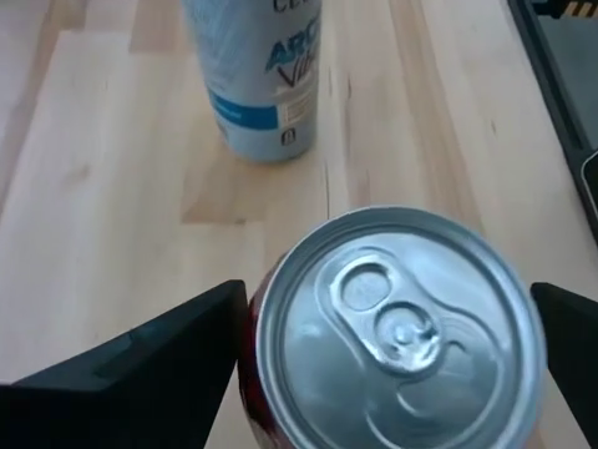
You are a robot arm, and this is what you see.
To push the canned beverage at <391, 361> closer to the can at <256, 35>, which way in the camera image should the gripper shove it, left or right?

Left.

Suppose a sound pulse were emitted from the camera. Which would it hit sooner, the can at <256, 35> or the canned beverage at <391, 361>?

The canned beverage.

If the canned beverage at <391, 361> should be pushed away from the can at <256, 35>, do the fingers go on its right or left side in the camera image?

Left.

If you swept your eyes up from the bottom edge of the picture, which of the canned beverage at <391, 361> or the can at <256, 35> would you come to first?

The canned beverage.

